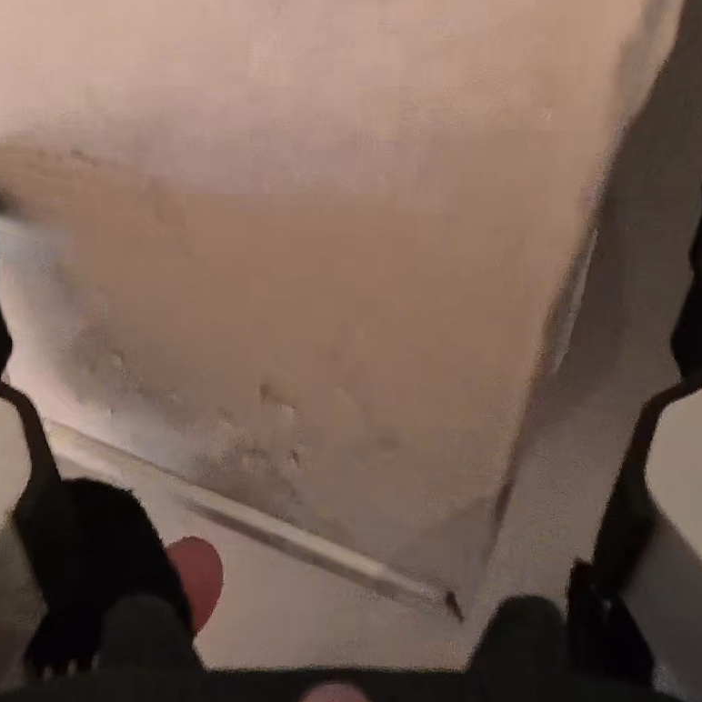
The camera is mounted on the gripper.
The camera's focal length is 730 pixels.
Query: Can you tell how far the spot at (335, 76) is from the camera? No need to be exact. Reply in plain English.
Result: Its depth is about 9 cm.
Query: Which is at less depth: the spot at (691, 146) or the spot at (71, 432)? Reply in plain English.
Result: That's the spot at (71, 432).
Query: Given 50 cm, is the spot at (454, 652) nearer the camera than that? (Y/N)
Result: Y
Query: the spot at (263, 67) or the spot at (273, 465) nearer to camera
Reply in plain English.
Result: That would be the spot at (263, 67).
Query: Could you tell me how far apart the spot at (335, 76) and the spot at (71, 432) really are? No need to be exact. Reply in plain English.
Result: 9 cm or so.
